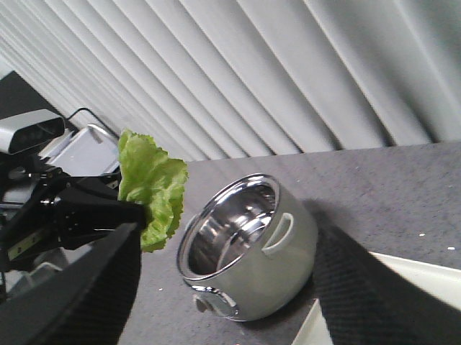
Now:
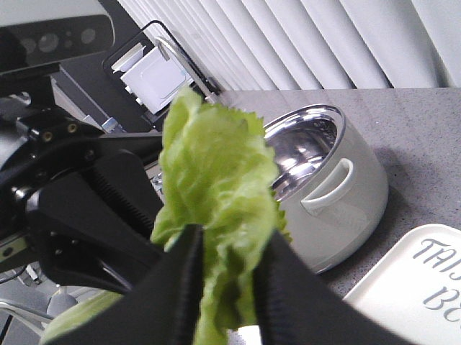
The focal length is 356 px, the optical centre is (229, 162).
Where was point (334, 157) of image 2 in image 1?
[278, 213]
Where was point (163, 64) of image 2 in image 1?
[94, 146]
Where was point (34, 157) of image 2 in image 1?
moved
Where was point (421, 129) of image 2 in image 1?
[331, 182]
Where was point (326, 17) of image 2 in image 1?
[246, 104]
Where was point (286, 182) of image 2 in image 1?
[240, 238]
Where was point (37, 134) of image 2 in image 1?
moved
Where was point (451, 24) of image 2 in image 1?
[336, 108]
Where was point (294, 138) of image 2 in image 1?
[241, 199]
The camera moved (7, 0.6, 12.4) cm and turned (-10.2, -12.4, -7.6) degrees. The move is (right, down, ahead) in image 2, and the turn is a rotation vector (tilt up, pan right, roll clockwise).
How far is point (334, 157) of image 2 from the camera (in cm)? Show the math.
In image 1: (278, 213)
Lens distortion: small
Corrected for the turn = (278, 213) rotated by (10.2, 12.4, 7.6) degrees = (356, 162)
Parallax in x = 356 − 334 = 22 px
Pixels from centre = 356 − 229 = 127 px
Depth = (focal length × move right − pixels from centre × move ahead) / parallax = (356 × 7 − 127 × 12.4) / 22 = (2492 − 1574.8) / 22 = 917.2 / 22 = 41.7 cm
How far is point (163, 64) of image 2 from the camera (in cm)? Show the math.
In image 1: (94, 146)
Lens distortion: small
Corrected for the turn = (94, 146) rotated by (10.2, 12.4, 7.6) degrees = (181, 72)
Parallax in x = 181 − 163 = 18 px
Pixels from centre = 181 − 229 = -48 px
Depth = (focal length × move right − pixels from centre × move ahead) / parallax = (356 × 7 − (-48) × 12.4) / 18 = (2492 − (-595.2)) / 18 = 3087.2 / 18 = 171.5 cm
